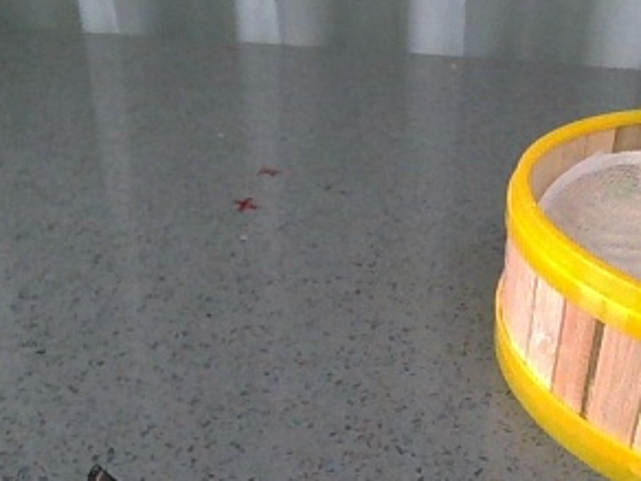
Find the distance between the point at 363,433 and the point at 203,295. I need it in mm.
~116 millimeters.

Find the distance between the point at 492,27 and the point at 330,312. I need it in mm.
~456 millimeters.

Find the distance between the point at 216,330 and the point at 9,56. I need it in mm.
~492 millimeters.

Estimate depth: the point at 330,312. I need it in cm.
~35.9 centimeters.

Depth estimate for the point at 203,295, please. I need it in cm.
~37.5 centimeters.

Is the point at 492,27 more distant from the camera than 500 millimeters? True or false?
True.

